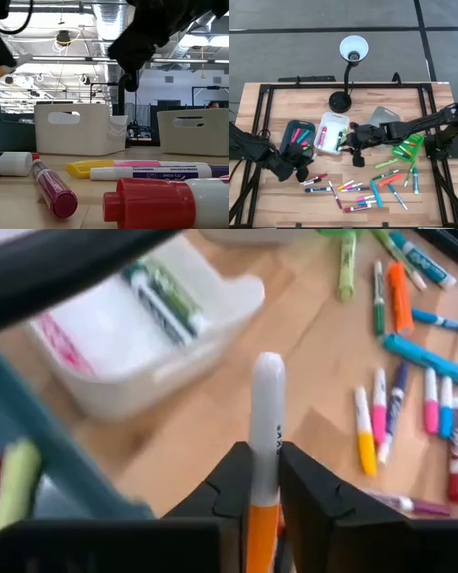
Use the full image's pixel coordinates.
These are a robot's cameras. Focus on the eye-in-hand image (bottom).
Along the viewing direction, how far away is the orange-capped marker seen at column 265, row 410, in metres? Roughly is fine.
0.10 m.

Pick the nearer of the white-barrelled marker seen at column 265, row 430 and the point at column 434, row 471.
The white-barrelled marker seen at column 265, row 430.

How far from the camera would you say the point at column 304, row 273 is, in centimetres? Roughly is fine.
36 cm.

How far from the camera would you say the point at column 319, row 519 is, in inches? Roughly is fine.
3 in.

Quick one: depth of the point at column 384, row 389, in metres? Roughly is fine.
0.30 m.

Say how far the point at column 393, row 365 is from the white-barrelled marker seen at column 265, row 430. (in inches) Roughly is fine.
12 in.

